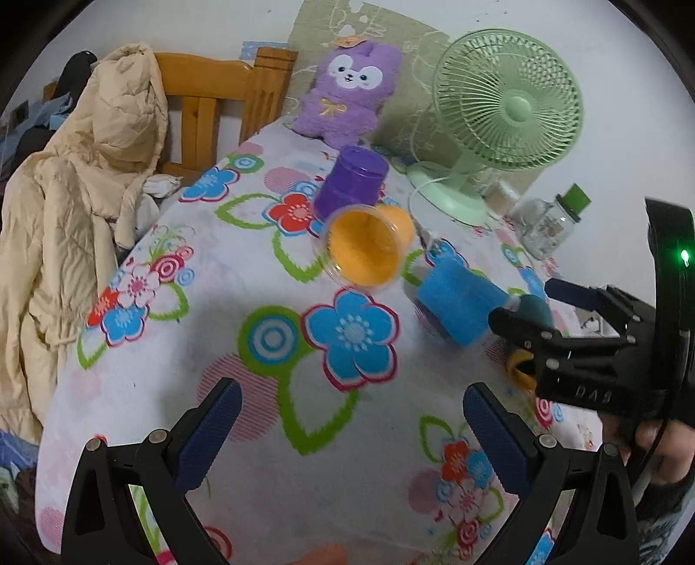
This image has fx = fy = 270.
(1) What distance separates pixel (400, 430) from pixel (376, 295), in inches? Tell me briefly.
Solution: I get 4.8 in.
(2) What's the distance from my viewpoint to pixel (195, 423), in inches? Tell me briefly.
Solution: 2.9 in.
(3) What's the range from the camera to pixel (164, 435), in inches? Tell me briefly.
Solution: I'd estimate 2.5 in.
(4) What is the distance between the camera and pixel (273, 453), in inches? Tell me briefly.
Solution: Depth: 5.8 in.
